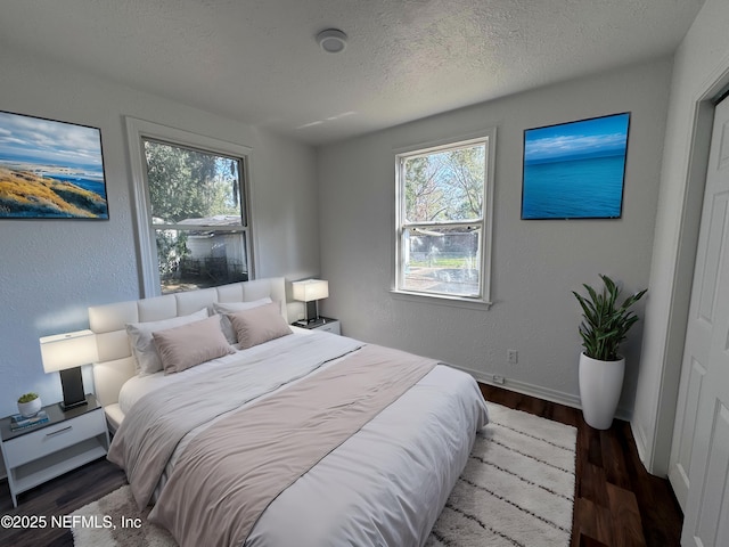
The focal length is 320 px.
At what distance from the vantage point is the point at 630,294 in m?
2.29

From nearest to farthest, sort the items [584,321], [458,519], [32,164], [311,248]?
[458,519], [32,164], [584,321], [311,248]

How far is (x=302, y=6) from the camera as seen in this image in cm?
157

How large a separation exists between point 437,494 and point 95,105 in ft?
10.6

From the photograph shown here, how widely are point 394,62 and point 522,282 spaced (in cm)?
198

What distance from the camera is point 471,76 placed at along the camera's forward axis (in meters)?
2.29

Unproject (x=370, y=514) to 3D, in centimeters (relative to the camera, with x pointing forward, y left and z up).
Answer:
(111, -2, -85)

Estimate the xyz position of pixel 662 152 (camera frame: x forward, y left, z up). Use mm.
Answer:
(2115, -1996, 813)

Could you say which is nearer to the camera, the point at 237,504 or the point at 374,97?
the point at 237,504

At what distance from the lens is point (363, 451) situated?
135 centimetres

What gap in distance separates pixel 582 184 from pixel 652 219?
499 millimetres

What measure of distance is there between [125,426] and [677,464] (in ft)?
10.1

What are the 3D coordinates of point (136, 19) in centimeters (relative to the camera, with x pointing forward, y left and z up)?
(165, 119, 133)

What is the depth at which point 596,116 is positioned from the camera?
7.54 feet

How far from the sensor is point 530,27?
1.76 m

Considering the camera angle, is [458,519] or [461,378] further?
[461,378]

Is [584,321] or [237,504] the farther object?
[584,321]

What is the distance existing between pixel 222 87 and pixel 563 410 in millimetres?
3685

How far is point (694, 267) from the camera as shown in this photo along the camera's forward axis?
1638mm

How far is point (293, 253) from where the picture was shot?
3750 mm

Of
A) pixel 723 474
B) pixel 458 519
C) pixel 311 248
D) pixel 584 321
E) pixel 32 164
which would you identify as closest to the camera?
pixel 723 474

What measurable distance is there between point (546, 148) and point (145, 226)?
3250 millimetres

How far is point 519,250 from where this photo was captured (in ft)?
8.92
